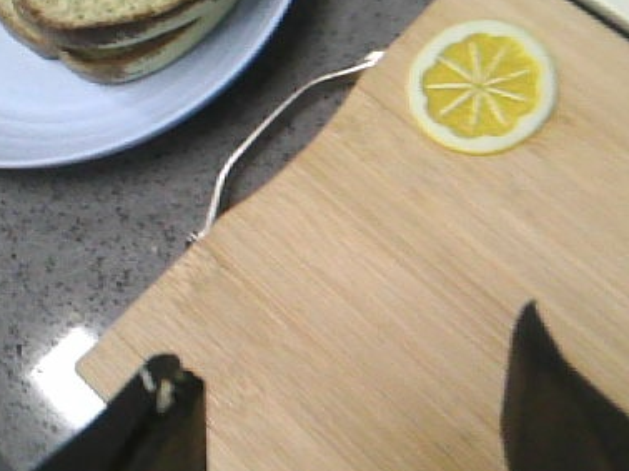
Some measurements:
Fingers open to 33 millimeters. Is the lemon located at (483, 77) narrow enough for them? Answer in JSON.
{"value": false}
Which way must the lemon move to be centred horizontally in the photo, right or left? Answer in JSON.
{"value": "left"}
